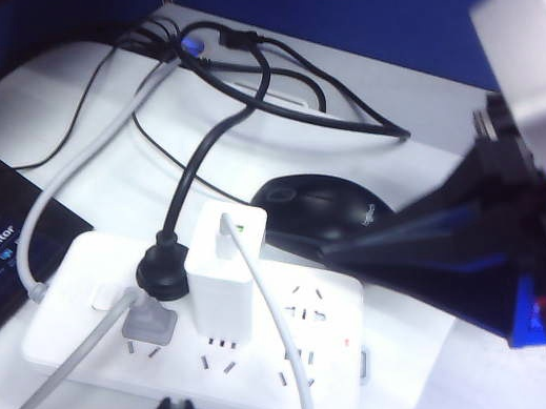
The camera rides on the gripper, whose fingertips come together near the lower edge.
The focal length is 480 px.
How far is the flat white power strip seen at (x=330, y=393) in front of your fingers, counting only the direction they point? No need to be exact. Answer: Projected onto the approach axis, the distance from the fingertips to the flat white power strip seen at (x=330, y=393) comes to 0.11 m.
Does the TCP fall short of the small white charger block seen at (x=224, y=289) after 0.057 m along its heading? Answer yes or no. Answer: yes
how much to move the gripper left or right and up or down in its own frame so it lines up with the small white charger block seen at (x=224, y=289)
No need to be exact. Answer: Aligning the claw with the small white charger block seen at (x=224, y=289) in the end effector's frame takes 0.01 m right and 0.06 m down.
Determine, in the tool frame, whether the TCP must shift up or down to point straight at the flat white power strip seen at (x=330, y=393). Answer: For pointing at the flat white power strip seen at (x=330, y=393), the required vertical shift in the gripper's own frame is down.
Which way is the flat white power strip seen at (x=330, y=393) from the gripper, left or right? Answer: Measured against the claw, the flat white power strip seen at (x=330, y=393) lies right.
